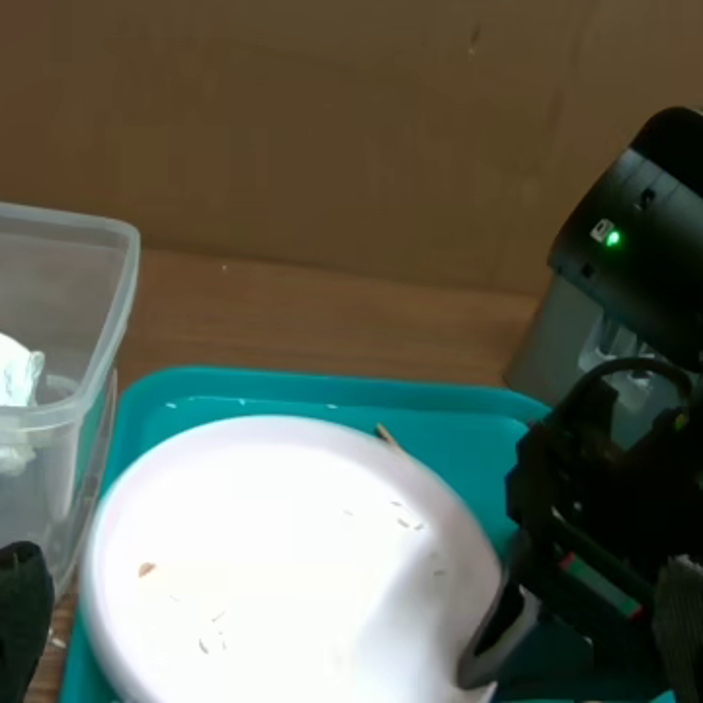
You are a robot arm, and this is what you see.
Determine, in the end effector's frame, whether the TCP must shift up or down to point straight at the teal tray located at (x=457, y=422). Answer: down
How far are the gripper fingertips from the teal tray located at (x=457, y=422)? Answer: approx. 13.9in
